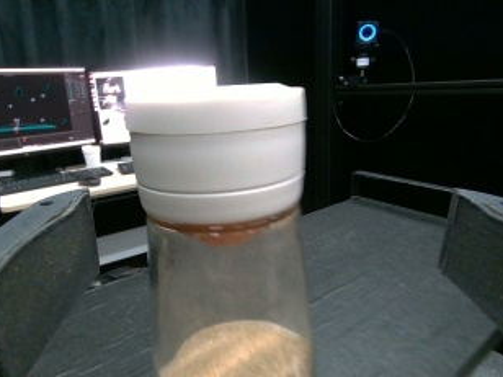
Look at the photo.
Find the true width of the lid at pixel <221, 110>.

11 mm

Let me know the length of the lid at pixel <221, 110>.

50 mm

